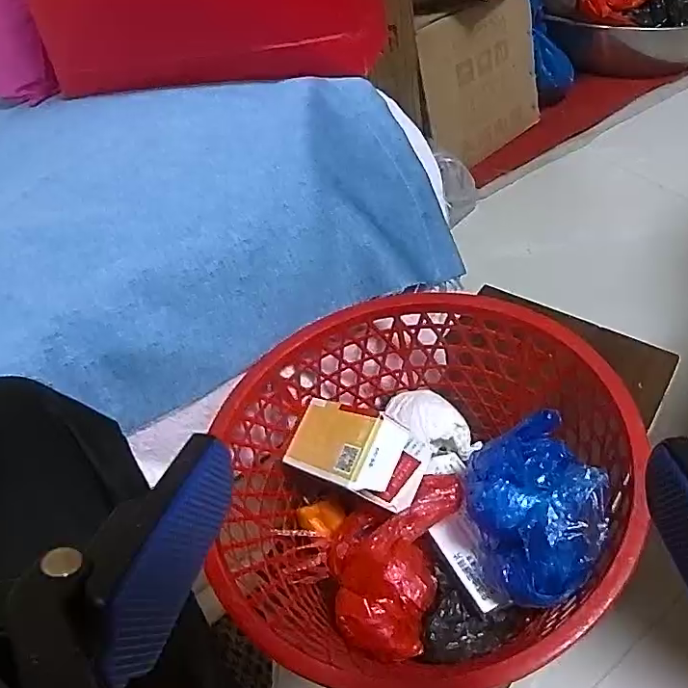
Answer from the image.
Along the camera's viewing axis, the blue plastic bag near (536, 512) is 27.3 cm out.
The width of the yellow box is 4.7 cm.
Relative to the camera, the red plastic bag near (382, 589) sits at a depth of 29.5 cm.
